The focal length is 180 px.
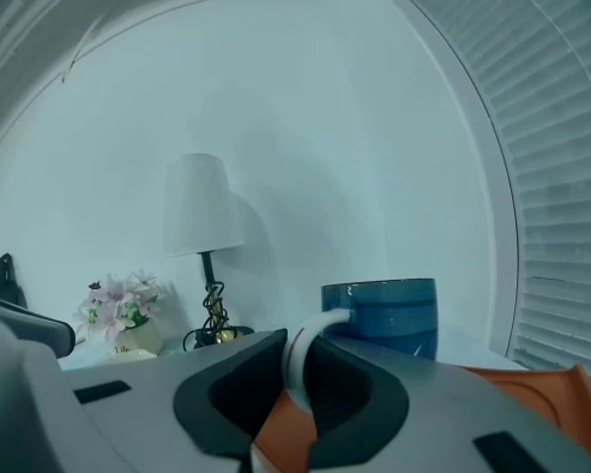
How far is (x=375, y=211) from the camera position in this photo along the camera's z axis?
1.430 ft

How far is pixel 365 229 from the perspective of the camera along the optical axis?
1.415 feet

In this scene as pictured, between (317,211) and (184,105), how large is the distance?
1.527 feet

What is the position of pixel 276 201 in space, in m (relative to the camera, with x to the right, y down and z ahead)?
(-0.044, -0.082, 0.416)

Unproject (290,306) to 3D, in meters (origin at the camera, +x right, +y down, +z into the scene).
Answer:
(-0.012, 0.165, 0.408)

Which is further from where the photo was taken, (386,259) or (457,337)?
(386,259)

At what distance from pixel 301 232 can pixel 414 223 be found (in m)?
0.244

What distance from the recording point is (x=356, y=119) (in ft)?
1.447

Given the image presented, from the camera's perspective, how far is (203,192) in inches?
10.78

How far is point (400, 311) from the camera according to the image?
0.299ft

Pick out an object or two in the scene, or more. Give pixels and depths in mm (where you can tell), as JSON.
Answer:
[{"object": "tray", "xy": [543, 403]}, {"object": "cup", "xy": [383, 309], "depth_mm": 93}]

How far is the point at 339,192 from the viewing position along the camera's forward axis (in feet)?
1.407

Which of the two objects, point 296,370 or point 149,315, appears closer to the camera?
point 296,370

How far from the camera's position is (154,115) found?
384 mm

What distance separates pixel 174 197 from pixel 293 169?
0.866 ft

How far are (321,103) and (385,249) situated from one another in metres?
0.421

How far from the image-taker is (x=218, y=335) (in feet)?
0.974

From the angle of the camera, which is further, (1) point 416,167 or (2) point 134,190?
(2) point 134,190
